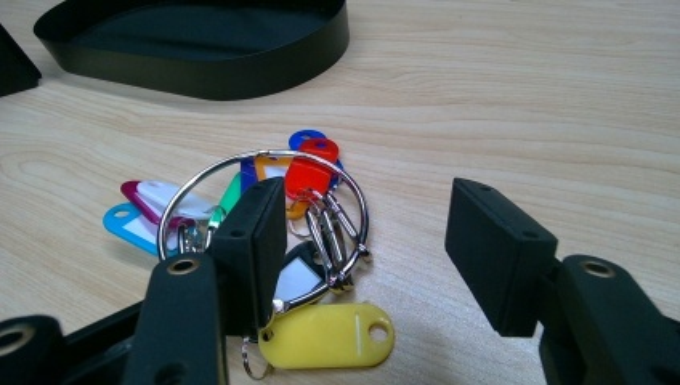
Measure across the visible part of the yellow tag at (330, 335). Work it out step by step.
True span ≈ 4.7 cm
Edge pixels: (260, 338), (393, 333)
Apparent span = √((393 - 260)² + (338 - 333)²) = 133 px
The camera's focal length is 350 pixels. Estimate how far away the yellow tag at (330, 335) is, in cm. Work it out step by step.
Depth = focal length · true span / apparent span = 350 · 4.7 / 133 = 12.4 cm
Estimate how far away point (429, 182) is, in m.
0.170
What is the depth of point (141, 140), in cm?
22.1
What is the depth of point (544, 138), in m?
0.181
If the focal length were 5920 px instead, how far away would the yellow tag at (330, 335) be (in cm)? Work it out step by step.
Depth = focal length · true span / apparent span = 5920 · 4.7 / 133 = 209.2 cm
